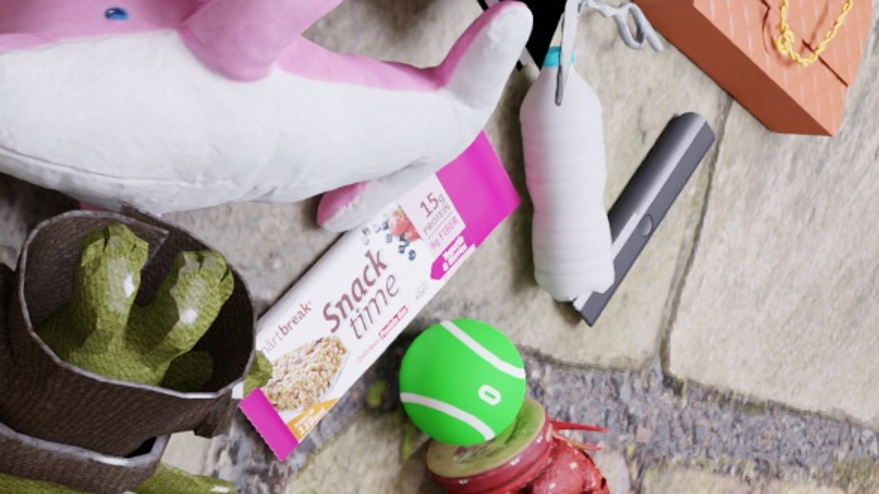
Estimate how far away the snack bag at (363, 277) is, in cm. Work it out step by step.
Endpoints: (492, 147), (246, 419)
True size: about 18.5 cm
Apparent size = sqrt((492 - 246)^2 + (419 - 147)^2) = 367 px
Focal length: about 1370 px
Distance from the camera = focal length * true size / apparent size = 1370 * 18.5 / 367 = 69.1 cm
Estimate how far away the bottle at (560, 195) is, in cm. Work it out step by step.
Endpoints: (553, 62), (574, 300)
True size: about 13.0 cm
Apparent size = sqrt((574 - 553)^2 + (300 - 62)^2) = 239 px
Distance from the camera = focal length * true size / apparent size = 1370 * 13.0 / 239 = 74.5 cm
